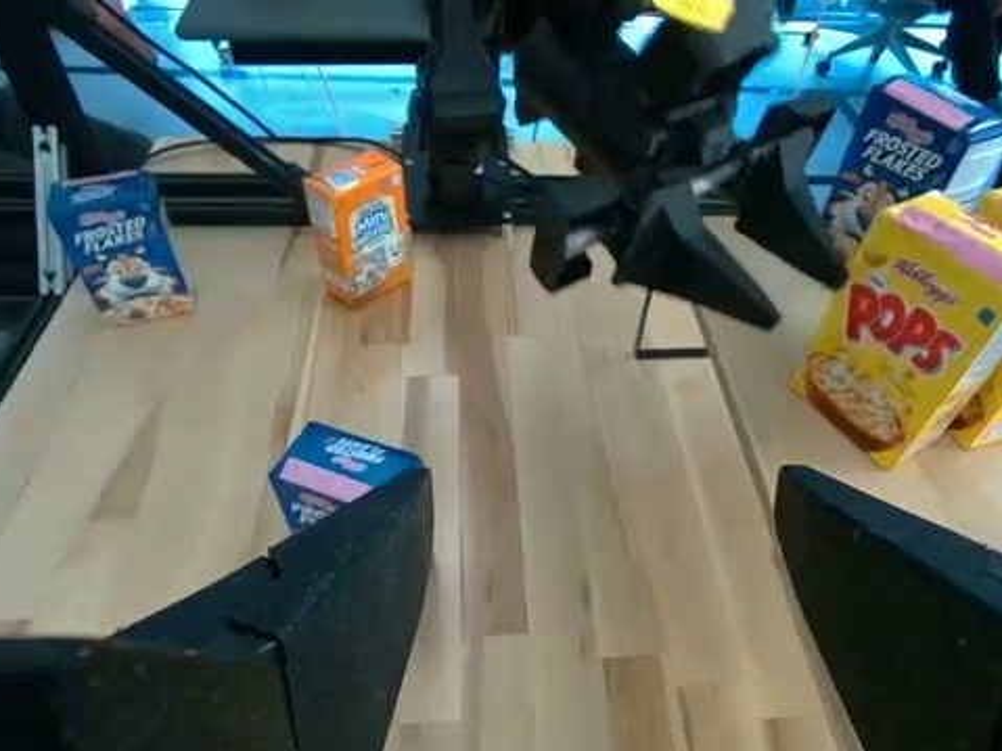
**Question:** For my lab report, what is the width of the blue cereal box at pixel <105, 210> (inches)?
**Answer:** Close to 3.1 inches.

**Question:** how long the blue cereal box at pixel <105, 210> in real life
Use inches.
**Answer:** It's about 5.1 inches long.

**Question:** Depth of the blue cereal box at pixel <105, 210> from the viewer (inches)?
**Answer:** Close to 20.8 inches.

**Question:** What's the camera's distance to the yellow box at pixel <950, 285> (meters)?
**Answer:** 0.297 meters from the camera.

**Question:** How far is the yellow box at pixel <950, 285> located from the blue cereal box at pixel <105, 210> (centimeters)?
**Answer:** Estimated: 58.1 centimeters.

